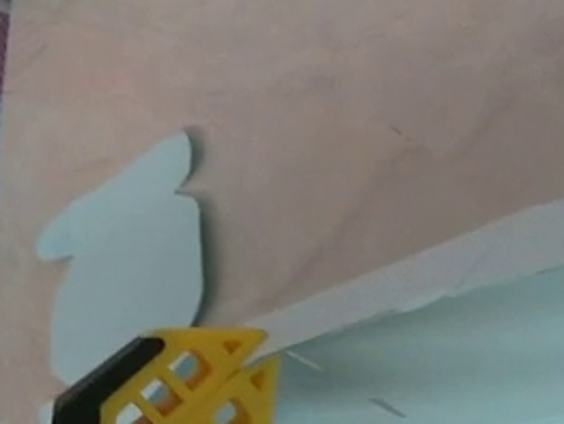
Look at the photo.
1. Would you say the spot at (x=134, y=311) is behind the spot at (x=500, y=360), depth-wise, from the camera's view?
yes
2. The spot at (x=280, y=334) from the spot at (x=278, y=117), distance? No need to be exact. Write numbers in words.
two hundred forty-six millimetres
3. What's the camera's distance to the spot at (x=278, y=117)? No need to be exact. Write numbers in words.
four hundred eighty-four millimetres
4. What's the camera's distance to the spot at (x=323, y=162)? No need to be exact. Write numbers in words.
four hundred forty-eight millimetres
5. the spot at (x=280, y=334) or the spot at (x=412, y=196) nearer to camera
the spot at (x=280, y=334)
